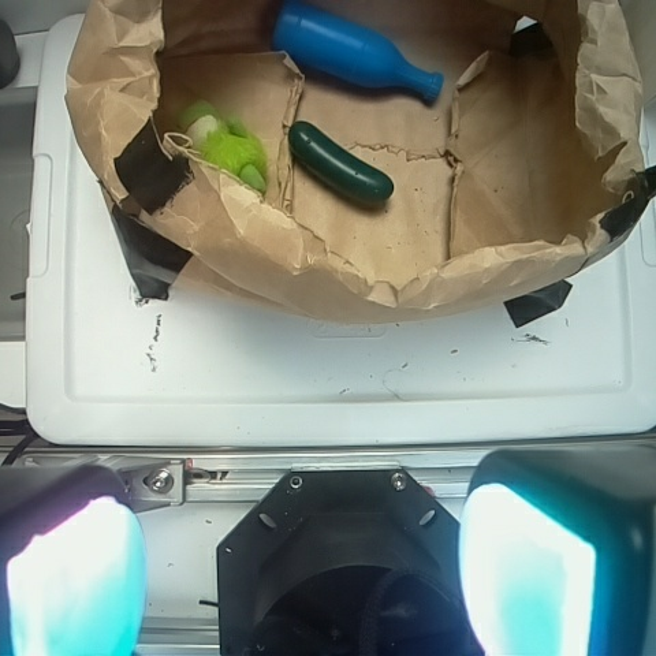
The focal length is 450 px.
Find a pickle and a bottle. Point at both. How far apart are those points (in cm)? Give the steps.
Pickle: at (340, 164), depth ≈ 27.5 cm
Bottle: at (354, 49), depth ≈ 27.2 cm
Gap in the image plane ≈ 7.3 cm
Depth gap = 27.5 - 27.2 = 0.3 cm
Distance = √(gap in the image plane² + depth gap²) = √(7.3² + 0.3²) = 7.3 cm
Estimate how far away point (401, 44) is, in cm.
29.5
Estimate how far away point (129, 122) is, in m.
0.176
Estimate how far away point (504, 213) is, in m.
0.287
